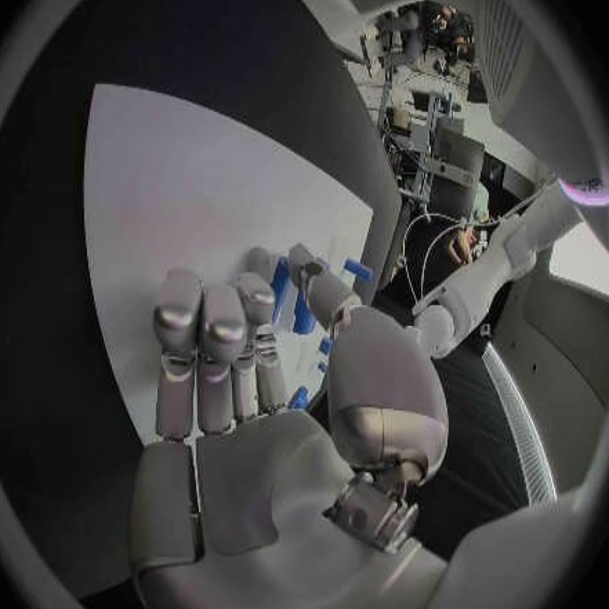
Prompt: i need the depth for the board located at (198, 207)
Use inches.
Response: Approximately 3.4 inches.

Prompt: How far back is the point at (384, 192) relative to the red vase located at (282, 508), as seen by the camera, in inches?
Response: Not found.

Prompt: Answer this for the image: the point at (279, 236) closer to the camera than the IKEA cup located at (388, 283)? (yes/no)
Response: Not in the image.

